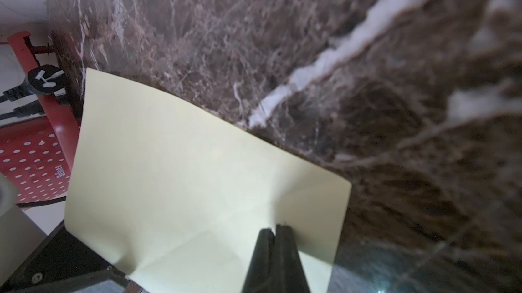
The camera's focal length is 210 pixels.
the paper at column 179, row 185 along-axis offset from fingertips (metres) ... 0.04
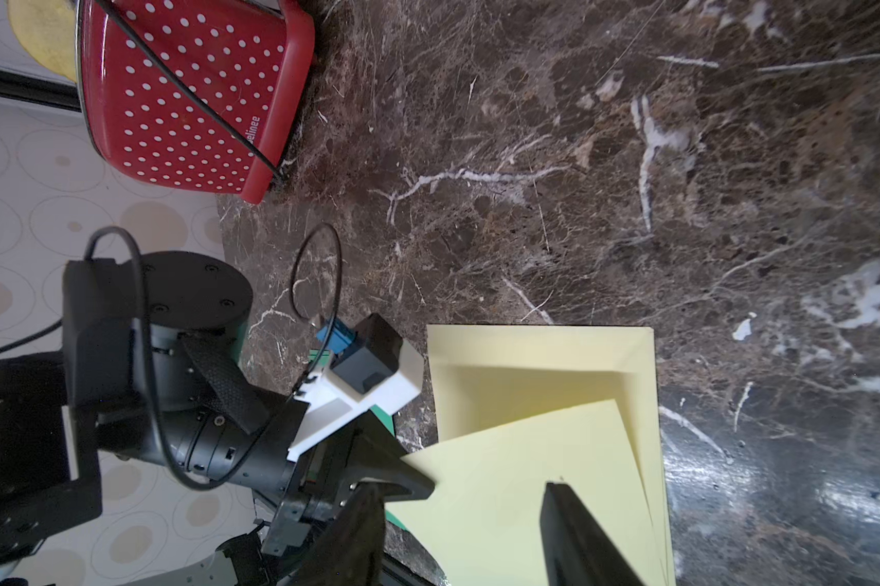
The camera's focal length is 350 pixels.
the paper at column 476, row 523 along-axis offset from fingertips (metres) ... 0.11
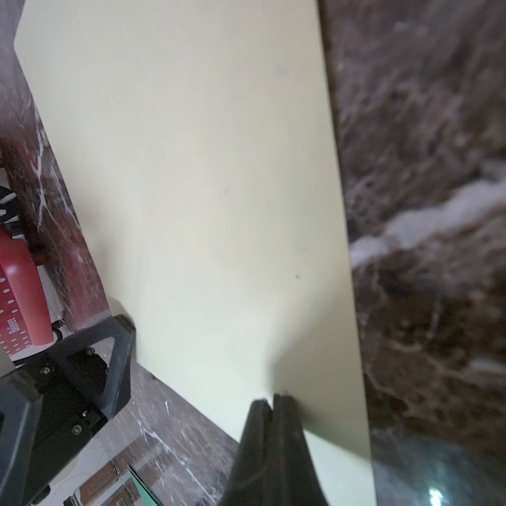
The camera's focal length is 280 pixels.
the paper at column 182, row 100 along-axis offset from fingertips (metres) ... 0.02
